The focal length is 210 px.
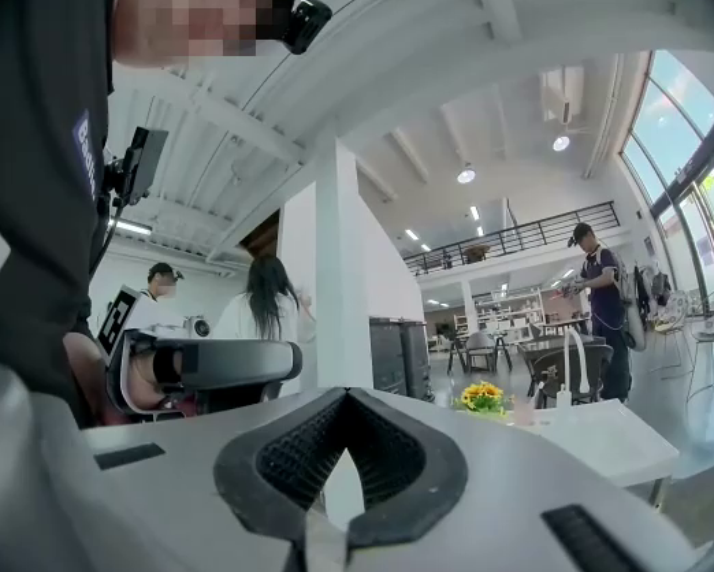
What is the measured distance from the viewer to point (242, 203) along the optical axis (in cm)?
230.6

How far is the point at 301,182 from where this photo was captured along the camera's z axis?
71.13 inches

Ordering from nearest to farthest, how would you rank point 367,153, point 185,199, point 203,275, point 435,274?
1. point 185,199
2. point 203,275
3. point 367,153
4. point 435,274

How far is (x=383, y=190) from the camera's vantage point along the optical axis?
22.769 ft

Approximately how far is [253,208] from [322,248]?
56.42 inches

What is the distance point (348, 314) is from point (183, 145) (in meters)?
2.141

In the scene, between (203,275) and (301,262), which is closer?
(301,262)

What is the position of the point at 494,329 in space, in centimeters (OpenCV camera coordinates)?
(380.9, 118.7, 506.2)

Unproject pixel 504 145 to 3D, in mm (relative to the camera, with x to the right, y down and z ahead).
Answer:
(4436, -4173, 4703)

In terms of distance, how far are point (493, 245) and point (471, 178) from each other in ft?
7.070

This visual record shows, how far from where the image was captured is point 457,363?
4.380m

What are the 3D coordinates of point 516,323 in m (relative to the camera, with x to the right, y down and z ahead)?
(4.368, 1.025, 4.816)

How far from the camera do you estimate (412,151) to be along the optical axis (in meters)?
5.529

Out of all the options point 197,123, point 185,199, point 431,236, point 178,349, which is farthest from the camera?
point 431,236

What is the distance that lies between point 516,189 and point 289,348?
26.313ft

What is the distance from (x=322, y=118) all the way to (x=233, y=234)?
6.447 ft

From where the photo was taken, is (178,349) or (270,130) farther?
(270,130)

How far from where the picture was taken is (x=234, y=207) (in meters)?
2.353

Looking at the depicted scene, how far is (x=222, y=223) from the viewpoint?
8.317 ft

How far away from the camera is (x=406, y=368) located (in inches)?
85.36

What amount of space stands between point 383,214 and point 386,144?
2.824 metres

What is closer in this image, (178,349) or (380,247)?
(178,349)

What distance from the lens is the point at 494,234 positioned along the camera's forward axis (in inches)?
225.66
